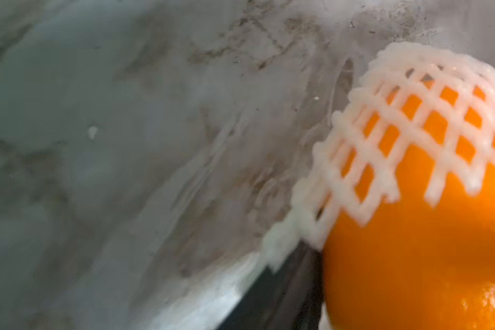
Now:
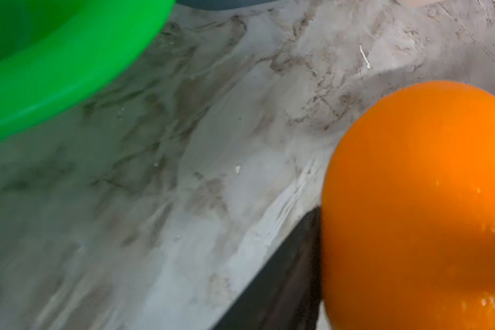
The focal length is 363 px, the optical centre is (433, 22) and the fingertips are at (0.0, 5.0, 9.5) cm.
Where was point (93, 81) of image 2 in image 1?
out of view
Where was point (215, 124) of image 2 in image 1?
[44, 55]
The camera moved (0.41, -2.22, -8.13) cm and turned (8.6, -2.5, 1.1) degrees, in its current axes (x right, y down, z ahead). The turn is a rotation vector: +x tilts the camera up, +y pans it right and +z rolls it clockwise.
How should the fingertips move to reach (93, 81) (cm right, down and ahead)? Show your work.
Match in image 1: out of view, so can't triangulate
Depth by eye ≈ 9.6 cm
Right of the camera ≈ -9.0 cm
Down from the camera ≈ 1.4 cm
From the fingertips = (right, down, depth) − fingertips = (-9.0, 1.4, 9.6) − (0.0, 5.0, 9.5) = (-9.0, -3.6, 0.1) cm
Would the fingertips close on that exact spot? no
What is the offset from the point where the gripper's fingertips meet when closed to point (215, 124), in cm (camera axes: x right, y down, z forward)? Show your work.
Match in image 1: (44, 55)
Lens distortion: small
Corrected for the turn = (44, 55) rotated by (-8.6, 2.5, -1.1) degrees = (68, 116)
Shift in x = 68 − 215 = -147 px
Pixels from centre = 68 − 433 = -365 px
Depth = (focal length × move right − pixels from centre × move ahead) ÷ shift = (363 × 0.41 − (-365) × (-8.13)) ÷ (-147) = (148.83 − 2967.45) ÷ (-147) = -2818.62 ÷ (-147) = 19.2 cm
Right of the camera ≈ -11.5 cm
Down from the camera ≈ 5.0 cm
From the fingertips = (right, down, depth) − fingertips = (-11.5, 5.0, 19.2) − (0.0, 5.0, 9.5) = (-11.5, 0.0, 9.7) cm
Would the fingertips close on that exact spot? no
